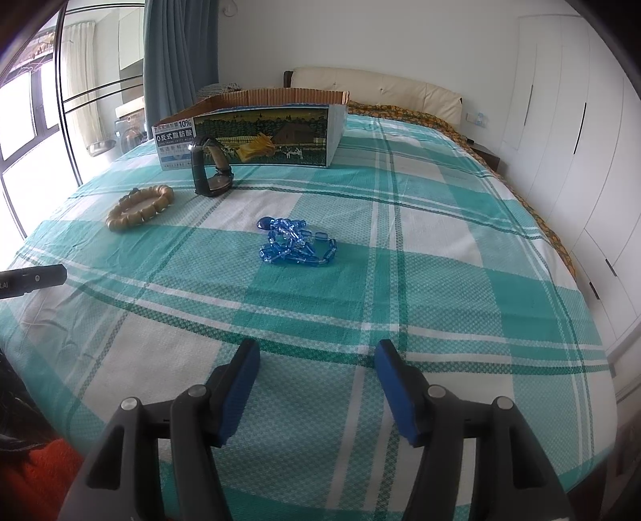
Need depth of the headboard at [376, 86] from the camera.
169.3 cm

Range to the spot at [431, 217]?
22.1 cm

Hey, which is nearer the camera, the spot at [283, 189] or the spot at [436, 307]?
The spot at [436, 307]

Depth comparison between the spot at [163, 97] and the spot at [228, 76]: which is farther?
The spot at [228, 76]

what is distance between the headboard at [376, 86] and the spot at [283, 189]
226.4 cm

